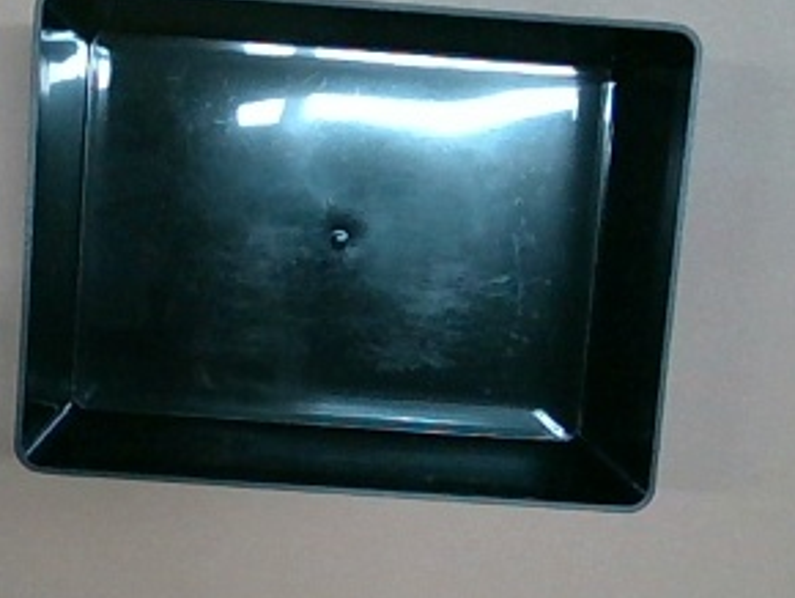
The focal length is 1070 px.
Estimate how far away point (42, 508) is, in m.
0.634
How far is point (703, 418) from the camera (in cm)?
62.3
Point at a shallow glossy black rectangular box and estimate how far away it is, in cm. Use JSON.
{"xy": [355, 245], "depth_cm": 61.6}
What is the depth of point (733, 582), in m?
0.632
